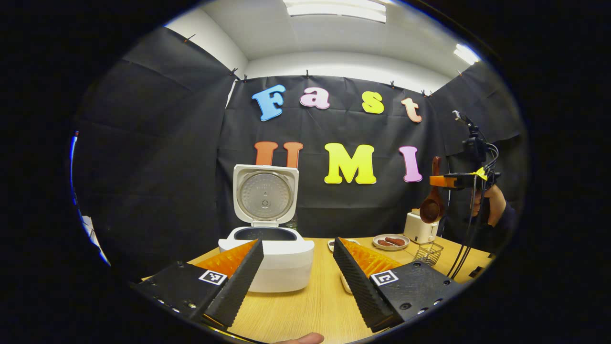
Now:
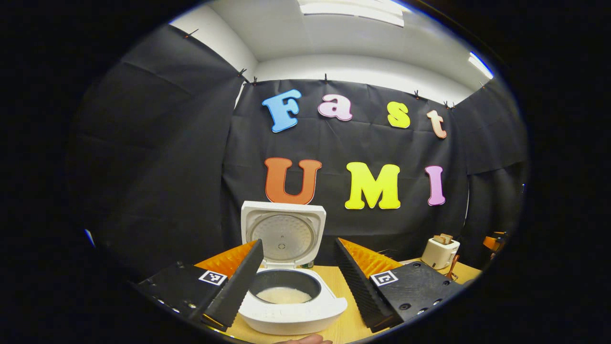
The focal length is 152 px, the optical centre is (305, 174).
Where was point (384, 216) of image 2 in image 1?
[361, 190]
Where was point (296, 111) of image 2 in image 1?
[281, 102]
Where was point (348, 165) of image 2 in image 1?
[326, 146]
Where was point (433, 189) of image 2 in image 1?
[408, 167]
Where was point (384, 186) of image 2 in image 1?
[360, 163]
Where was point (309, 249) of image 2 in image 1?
[287, 207]
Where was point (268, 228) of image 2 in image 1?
[254, 185]
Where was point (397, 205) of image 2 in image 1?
[373, 181]
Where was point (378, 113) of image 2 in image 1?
[354, 102]
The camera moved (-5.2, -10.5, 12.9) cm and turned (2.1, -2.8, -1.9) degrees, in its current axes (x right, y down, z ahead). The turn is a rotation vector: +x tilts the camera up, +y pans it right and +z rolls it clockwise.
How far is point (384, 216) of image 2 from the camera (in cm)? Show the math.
Match in image 1: (361, 190)
Lens distortion: too large to triangulate
Estimated depth ≈ 72.4 cm
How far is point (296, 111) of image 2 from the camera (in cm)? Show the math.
Match in image 1: (281, 102)
Lens distortion: too large to triangulate
Estimated depth ≈ 87.5 cm
